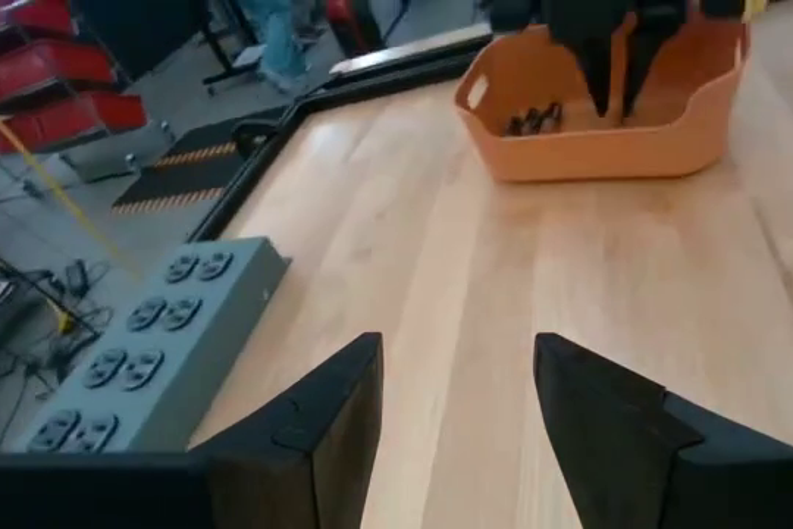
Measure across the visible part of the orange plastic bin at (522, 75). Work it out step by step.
Real span: about 18.9 cm
Edge pixels: (457, 106), (734, 93)
Apparent span = sqrt((734 - 457)^2 + (106 - 93)^2) = 277 px
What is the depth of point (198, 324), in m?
0.350
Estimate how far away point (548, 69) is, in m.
0.425
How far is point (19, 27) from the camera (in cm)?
269.5
